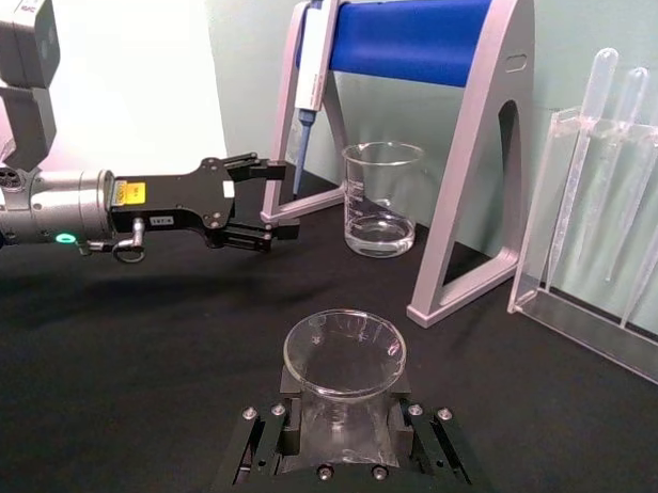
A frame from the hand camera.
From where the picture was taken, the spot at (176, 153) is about 39.0 inches away.
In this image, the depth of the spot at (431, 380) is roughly 13.0 inches.
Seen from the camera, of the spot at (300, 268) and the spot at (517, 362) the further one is the spot at (300, 268).
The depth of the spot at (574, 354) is 13.8 inches.
